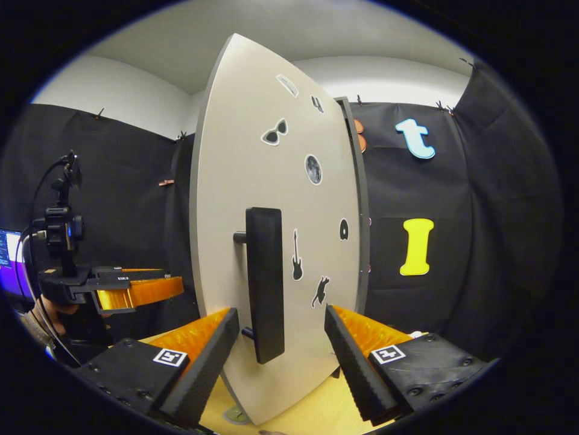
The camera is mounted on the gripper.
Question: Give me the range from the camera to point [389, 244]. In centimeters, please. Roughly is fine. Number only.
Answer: 85

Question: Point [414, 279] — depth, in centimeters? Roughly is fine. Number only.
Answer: 80

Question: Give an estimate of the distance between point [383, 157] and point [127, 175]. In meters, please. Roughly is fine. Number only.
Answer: 1.58

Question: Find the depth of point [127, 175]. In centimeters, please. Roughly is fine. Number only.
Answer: 94

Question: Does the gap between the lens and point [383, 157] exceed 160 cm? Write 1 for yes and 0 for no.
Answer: 0

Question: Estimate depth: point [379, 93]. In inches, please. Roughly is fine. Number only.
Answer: 36

